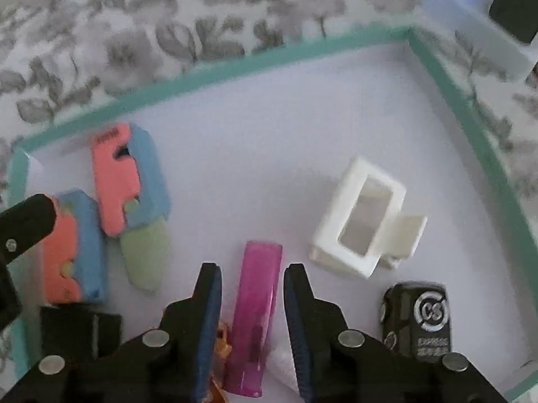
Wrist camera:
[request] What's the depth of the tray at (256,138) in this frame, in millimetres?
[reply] Approx. 210mm.
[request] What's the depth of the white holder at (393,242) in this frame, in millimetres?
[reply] Approx. 149mm.
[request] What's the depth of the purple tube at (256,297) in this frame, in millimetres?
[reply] Approx. 164mm.
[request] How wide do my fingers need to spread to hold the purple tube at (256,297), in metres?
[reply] Approx. 0.018m.
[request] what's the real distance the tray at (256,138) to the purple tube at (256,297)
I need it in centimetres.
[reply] Approx. 9.6cm.
